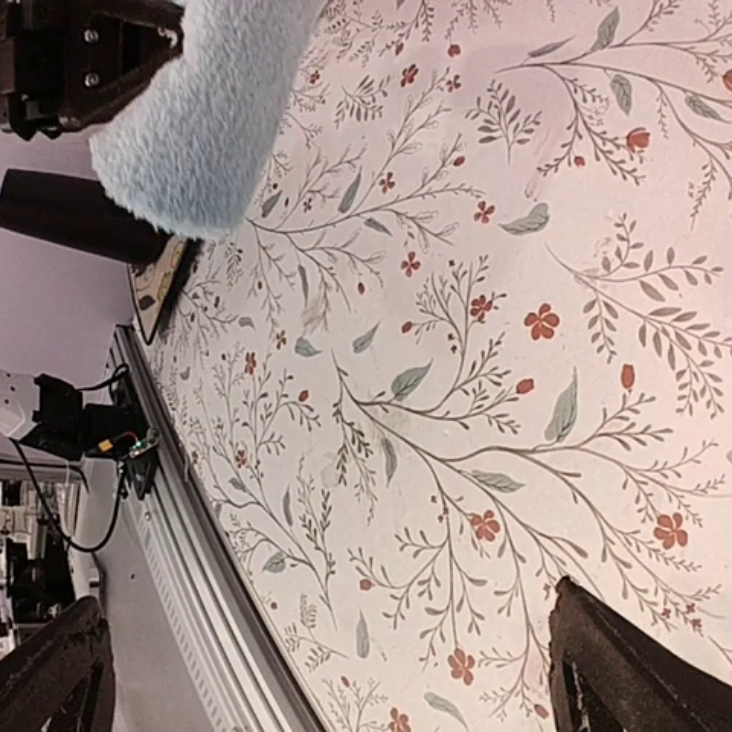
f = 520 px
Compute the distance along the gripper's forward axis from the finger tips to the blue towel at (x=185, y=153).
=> Roughly 3.9 in.
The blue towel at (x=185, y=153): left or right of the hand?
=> Left.
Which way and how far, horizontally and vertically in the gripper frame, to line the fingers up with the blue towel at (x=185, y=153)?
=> Left by 1.7 in and up by 3.3 in.
